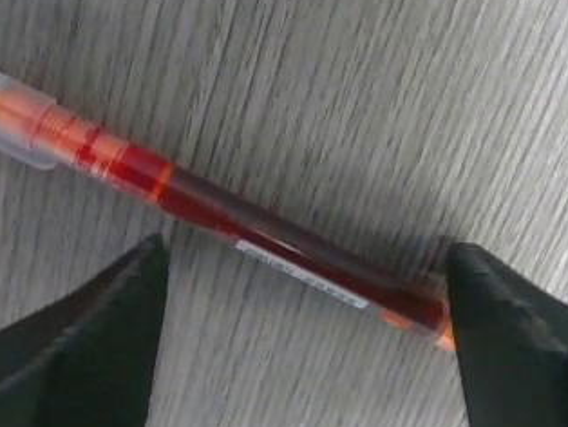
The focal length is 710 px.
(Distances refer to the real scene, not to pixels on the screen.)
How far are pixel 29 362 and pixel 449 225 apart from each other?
0.091 metres

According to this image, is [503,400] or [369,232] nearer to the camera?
[503,400]

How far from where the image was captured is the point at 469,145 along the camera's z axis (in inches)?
5.55

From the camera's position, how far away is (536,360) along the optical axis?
92mm

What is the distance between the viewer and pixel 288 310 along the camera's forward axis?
0.522 feet

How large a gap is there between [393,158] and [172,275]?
0.178 feet

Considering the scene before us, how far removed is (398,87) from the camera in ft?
0.451

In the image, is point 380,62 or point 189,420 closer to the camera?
point 380,62

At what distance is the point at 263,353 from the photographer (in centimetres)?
16.4

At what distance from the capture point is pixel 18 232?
0.156 metres

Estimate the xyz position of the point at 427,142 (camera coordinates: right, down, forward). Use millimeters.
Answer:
(29, -14, 142)

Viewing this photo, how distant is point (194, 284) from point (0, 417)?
86 millimetres

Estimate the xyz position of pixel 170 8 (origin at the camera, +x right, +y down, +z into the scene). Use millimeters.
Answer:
(-21, -39, 135)

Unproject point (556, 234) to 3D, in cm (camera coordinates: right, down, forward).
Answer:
(5.8, 0.4, 14.8)

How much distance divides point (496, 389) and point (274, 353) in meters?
0.063

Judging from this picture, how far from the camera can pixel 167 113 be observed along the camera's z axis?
0.143 meters

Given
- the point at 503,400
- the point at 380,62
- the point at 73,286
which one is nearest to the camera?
the point at 503,400

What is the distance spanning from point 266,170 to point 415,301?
42 mm

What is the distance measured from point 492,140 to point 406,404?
0.217ft

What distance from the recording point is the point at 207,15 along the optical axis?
13.5 cm

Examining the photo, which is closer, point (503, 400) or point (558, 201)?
point (503, 400)

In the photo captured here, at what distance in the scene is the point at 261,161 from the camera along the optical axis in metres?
0.146

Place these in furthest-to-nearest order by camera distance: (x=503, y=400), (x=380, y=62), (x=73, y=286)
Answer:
1. (x=73, y=286)
2. (x=380, y=62)
3. (x=503, y=400)
